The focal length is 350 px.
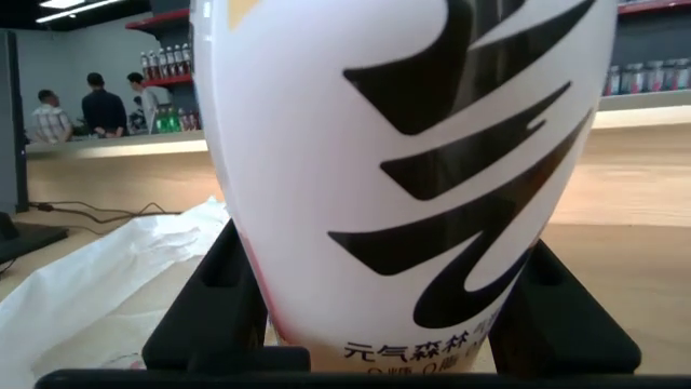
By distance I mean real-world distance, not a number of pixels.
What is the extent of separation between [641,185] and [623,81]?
60.94 inches

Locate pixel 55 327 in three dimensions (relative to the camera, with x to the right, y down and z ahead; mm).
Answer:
(-300, 140, 363)

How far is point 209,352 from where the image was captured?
0.065 metres

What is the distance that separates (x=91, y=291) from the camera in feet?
1.303

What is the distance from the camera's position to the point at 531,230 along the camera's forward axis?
0.064 m

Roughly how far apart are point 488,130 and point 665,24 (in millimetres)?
2302

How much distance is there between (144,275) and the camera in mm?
441

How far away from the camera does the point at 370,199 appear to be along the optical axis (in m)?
0.054

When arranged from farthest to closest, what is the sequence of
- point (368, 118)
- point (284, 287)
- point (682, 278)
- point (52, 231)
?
1. point (52, 231)
2. point (682, 278)
3. point (284, 287)
4. point (368, 118)

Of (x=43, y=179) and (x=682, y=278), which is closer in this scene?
(x=682, y=278)

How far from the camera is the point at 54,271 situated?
0.370 m

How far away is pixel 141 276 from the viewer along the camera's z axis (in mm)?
439

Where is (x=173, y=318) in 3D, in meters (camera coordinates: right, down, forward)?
(-0.035, 0.026, 0.072)

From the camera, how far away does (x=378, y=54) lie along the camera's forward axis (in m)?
0.045

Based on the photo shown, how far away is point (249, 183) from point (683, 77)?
2161mm

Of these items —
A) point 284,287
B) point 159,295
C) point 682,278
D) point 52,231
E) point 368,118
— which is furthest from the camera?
point 52,231

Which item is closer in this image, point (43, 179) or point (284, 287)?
point (284, 287)

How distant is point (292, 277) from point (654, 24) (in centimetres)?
230.3

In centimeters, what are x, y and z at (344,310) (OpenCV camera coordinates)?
(0.0, 2.3, 6.8)

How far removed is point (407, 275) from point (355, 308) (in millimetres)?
13

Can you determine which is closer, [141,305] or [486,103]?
[486,103]

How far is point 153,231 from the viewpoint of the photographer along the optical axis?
450 millimetres
